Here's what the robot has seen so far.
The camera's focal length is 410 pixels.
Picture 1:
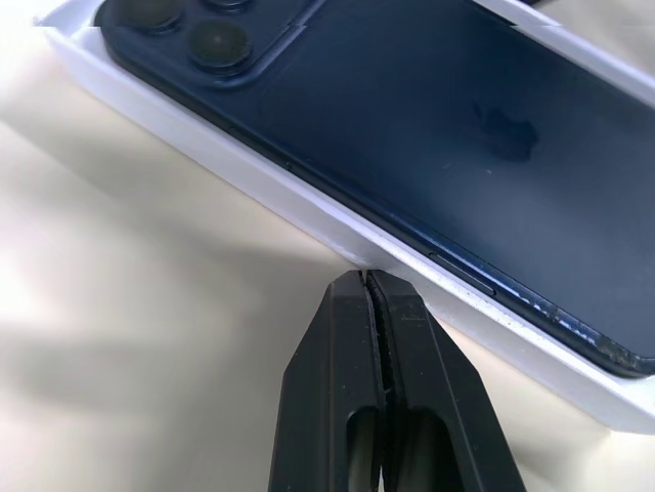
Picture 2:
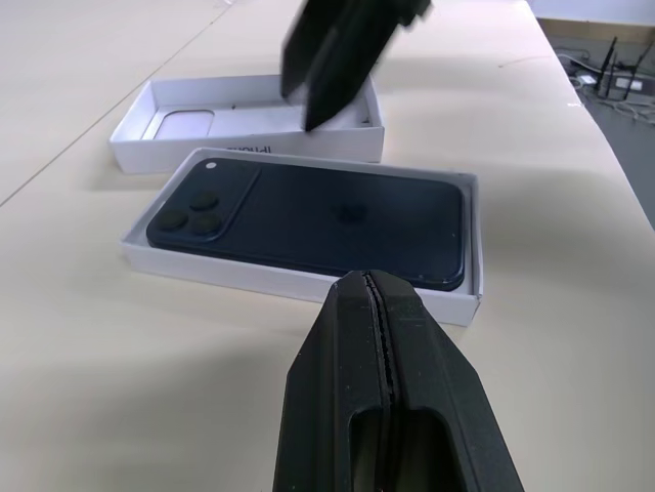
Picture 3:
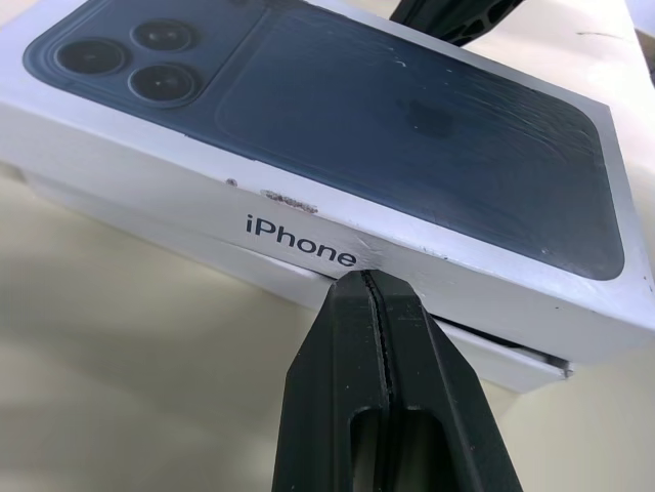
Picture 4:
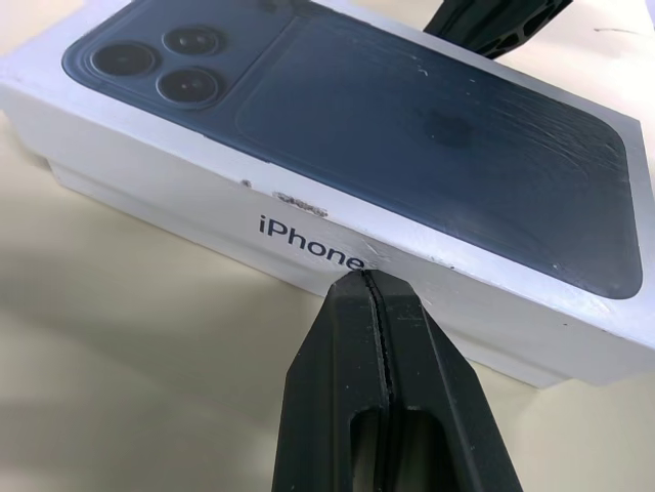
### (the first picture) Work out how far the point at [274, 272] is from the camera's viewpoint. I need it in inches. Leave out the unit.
4.1

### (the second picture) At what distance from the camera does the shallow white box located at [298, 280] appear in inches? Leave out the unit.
6.9

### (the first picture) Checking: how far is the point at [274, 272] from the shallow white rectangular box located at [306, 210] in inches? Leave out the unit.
0.7

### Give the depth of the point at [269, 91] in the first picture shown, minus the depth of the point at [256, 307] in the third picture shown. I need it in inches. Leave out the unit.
-1.1

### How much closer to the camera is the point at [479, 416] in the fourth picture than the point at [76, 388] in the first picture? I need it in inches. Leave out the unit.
1.3

